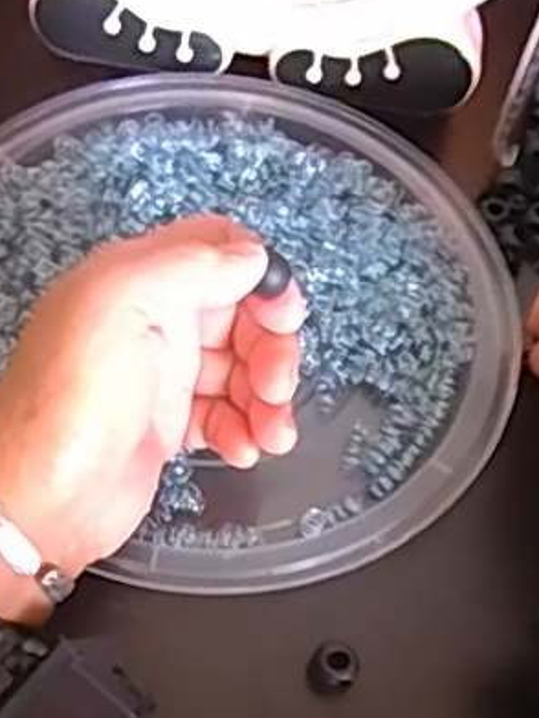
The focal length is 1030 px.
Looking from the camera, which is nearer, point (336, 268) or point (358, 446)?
point (358, 446)

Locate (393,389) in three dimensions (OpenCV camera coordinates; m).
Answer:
(0.047, 0.012, 0.400)

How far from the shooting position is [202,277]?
301 millimetres

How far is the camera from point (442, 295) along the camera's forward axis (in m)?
0.419

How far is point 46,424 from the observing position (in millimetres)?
276

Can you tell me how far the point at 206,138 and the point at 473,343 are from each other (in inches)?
5.78

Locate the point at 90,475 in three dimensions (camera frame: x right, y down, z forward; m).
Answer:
(-0.050, 0.033, 0.285)

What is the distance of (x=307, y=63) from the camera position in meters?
0.469

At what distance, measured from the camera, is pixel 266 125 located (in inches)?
18.28

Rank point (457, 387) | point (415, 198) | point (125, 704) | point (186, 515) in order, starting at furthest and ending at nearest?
point (415, 198), point (457, 387), point (186, 515), point (125, 704)

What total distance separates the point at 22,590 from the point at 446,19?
12.10 inches

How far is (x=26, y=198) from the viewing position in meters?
0.427

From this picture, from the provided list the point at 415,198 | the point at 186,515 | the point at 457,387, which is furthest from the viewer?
the point at 415,198

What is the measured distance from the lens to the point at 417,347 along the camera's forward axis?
1.342ft

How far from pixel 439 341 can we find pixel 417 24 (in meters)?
0.142

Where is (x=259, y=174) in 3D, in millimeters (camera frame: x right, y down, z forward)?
(-5, -78, 449)

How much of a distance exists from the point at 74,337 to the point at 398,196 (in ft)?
0.680

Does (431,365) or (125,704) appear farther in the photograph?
(431,365)

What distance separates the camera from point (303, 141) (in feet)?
1.512

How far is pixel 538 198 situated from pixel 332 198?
9.1 cm

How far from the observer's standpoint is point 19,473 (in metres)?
0.275
